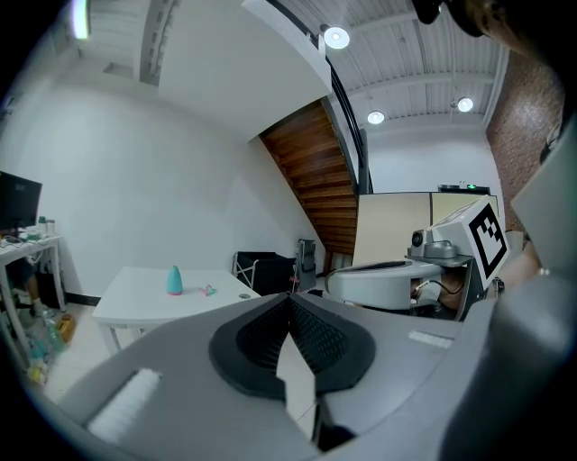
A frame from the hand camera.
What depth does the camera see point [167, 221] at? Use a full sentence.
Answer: In this image, the depth of point [167, 221] is roughly 122.2 cm.
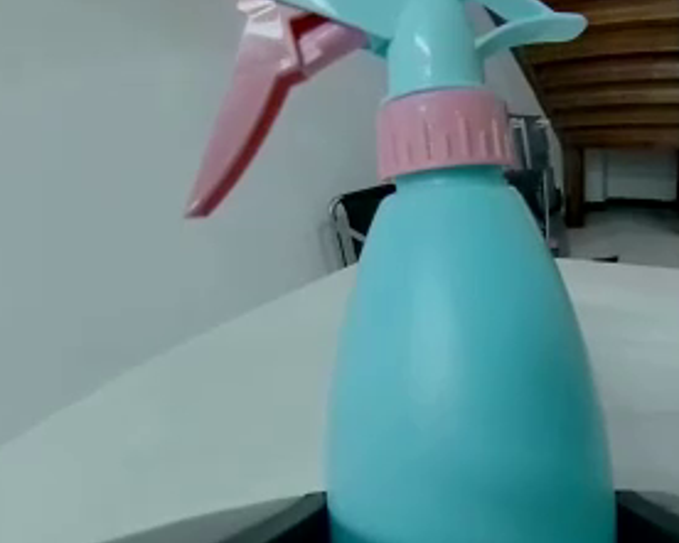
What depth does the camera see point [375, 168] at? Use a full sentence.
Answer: In this image, the depth of point [375, 168] is roughly 151.6 cm.
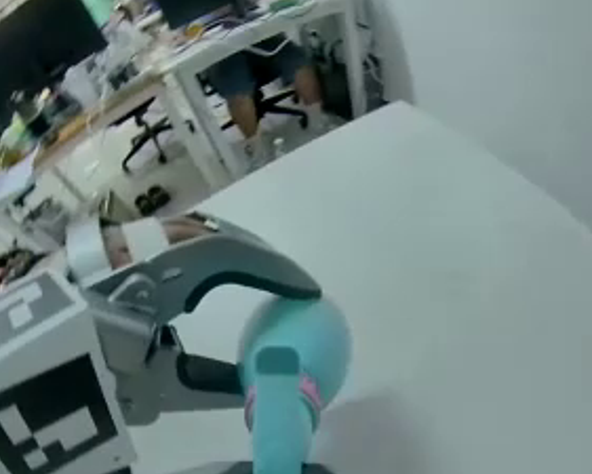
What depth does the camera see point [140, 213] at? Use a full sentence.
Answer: In this image, the depth of point [140, 213] is roughly 200.5 cm.
